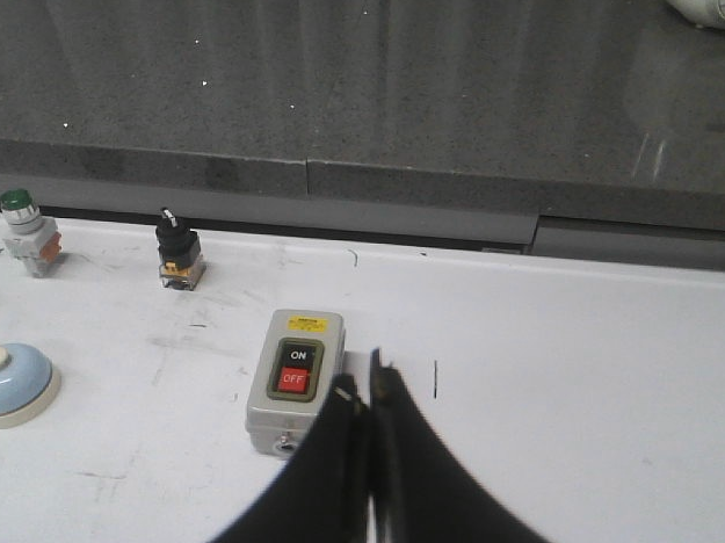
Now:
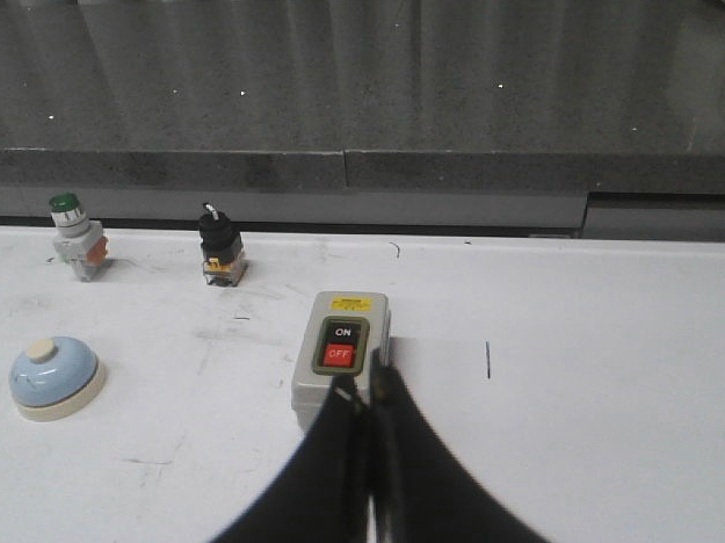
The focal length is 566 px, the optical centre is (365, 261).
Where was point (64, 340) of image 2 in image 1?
[17, 348]
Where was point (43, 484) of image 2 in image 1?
out of view
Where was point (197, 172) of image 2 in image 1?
[156, 170]
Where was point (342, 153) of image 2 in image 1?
[305, 163]
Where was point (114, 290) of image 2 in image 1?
[67, 289]
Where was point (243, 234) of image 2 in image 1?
[200, 235]
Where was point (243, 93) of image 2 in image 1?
[204, 83]
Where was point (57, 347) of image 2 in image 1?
[11, 356]
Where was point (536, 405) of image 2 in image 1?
[477, 426]
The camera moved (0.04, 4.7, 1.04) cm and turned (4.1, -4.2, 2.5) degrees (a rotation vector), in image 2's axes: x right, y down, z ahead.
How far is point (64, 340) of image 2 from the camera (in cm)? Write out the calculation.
In image 1: (17, 348)
Lens distortion: small
With the camera's turn undone = (17, 348) rotated by (-4.1, 4.2, -2.5) degrees = (72, 399)
Parallax in y = 399 - 340 = 59 px
Pixels from centre = 399 - 261 = 138 px
Depth = (focal length * move down - pixels from centre * move ahead) / parallax = (566 * 4.7 - 138 * 1.04) / 59 = (2660.2 - 143.52) / 59 = 2516.68 / 59 = 42.7 cm
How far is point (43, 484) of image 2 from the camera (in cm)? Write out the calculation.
In image 1: out of view, so can't triangulate
Estimated depth ≈ 36.2 cm
